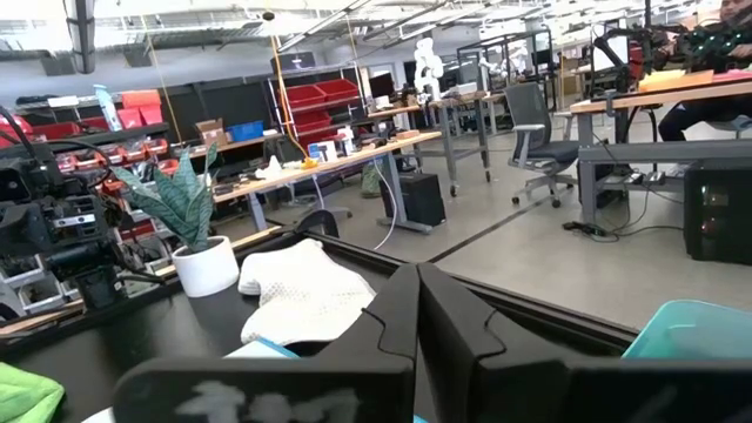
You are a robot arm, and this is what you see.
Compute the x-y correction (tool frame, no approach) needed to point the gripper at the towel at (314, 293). left 97 millimeters, down 222 millimeters
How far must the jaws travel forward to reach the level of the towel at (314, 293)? 344 millimeters
